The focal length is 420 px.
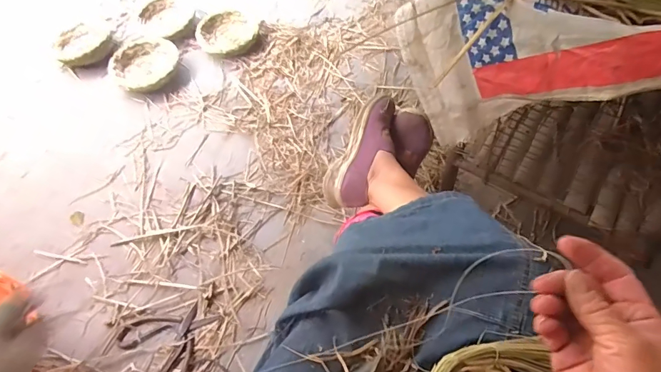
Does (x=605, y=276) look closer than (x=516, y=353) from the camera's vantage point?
Yes

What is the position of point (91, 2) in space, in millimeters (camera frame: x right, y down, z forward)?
(-735, -566, 1322)

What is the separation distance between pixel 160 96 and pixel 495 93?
0.913 m

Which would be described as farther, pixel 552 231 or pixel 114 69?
pixel 114 69

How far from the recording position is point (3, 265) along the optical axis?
1.022 m

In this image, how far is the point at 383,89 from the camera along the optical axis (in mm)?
1111

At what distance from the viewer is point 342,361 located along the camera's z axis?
0.398 metres

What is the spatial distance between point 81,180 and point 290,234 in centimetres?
74.9

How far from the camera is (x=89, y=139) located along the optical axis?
1.268 m

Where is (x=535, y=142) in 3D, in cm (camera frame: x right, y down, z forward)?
(38.7, -8.2, 76.5)

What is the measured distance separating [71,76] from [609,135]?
1398 mm

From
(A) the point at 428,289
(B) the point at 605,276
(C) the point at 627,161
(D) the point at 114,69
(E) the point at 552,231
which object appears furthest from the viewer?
(D) the point at 114,69

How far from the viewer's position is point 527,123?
788 mm

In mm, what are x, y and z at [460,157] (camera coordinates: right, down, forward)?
(242, -53, 764)

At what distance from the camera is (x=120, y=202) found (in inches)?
39.91

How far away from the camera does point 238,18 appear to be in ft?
4.223

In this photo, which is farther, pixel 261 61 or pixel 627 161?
pixel 261 61

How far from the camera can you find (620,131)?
2.452 feet

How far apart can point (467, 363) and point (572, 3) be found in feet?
1.428

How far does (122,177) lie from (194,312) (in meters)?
0.415

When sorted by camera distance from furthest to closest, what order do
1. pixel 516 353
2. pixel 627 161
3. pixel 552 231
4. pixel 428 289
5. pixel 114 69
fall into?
pixel 114 69, pixel 552 231, pixel 627 161, pixel 428 289, pixel 516 353

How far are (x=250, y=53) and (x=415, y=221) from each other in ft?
2.894

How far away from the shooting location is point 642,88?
42.4cm
